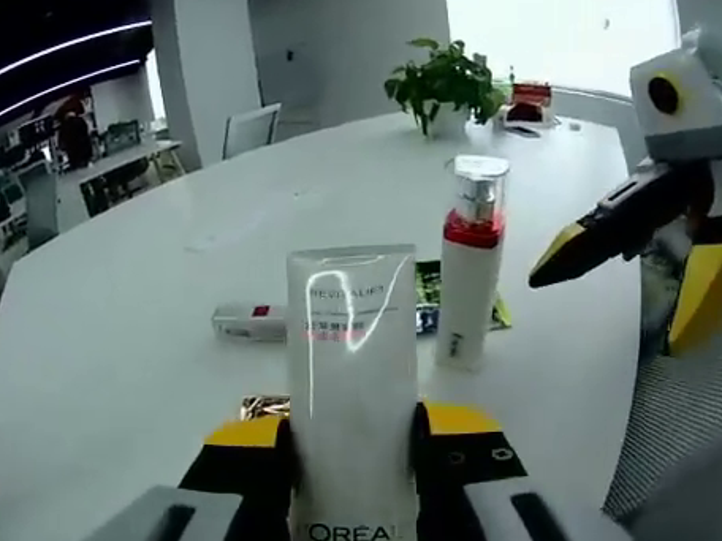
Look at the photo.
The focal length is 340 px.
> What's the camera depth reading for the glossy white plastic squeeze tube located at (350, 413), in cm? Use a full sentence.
The glossy white plastic squeeze tube located at (350, 413) appears at a camera distance of 10.0 cm.
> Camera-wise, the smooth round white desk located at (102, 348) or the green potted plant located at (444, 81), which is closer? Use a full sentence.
Between the smooth round white desk located at (102, 348) and the green potted plant located at (444, 81), the one that comes first in depth is the smooth round white desk.
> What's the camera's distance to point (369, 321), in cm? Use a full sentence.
The camera's distance to point (369, 321) comes out to 11.1 cm.
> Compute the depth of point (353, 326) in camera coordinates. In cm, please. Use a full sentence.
The depth at point (353, 326) is 10.9 cm.
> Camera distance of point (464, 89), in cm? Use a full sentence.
The photo places point (464, 89) at a depth of 86.9 cm.
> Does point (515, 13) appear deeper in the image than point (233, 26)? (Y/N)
N
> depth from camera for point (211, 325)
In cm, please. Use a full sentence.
Seen from the camera, point (211, 325) lies at a depth of 33.8 cm.
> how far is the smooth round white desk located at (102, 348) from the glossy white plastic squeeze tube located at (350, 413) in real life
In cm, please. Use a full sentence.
As the crow flies, the glossy white plastic squeeze tube located at (350, 413) to the smooth round white desk located at (102, 348) is 37.3 cm.
